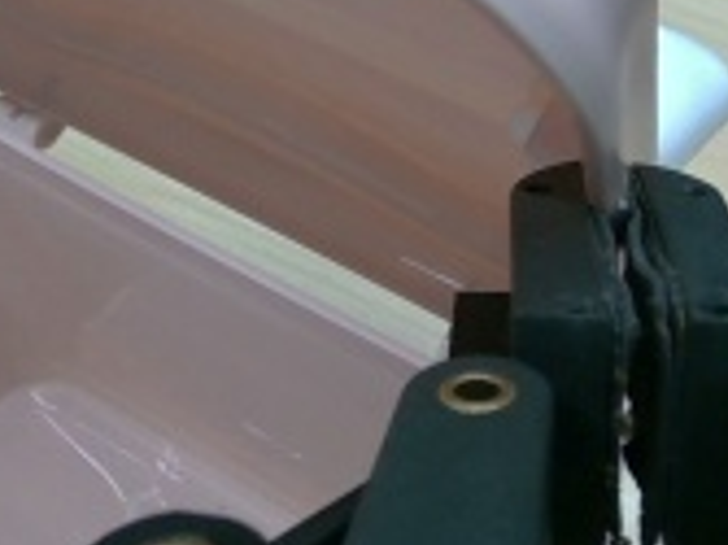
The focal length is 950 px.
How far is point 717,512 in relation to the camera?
7.8 centimetres

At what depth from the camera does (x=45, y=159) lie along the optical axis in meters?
0.26

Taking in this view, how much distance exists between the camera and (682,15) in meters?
0.50

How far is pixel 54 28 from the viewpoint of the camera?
0.23 m

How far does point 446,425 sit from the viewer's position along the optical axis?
0.07 meters

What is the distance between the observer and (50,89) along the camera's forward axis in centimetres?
24.1

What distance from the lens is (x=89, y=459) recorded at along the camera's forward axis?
35.1 cm

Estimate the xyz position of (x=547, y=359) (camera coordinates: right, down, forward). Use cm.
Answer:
(1.5, 0.7, 7.8)

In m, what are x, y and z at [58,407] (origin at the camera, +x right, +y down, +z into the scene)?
(-0.105, 0.047, 0.364)

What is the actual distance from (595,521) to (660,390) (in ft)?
0.04

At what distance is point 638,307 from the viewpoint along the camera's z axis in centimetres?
8.6

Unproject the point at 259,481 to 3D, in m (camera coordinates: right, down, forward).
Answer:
(-0.033, 0.069, 0.335)

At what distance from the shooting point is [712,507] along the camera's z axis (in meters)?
0.08

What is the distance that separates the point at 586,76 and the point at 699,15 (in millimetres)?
465
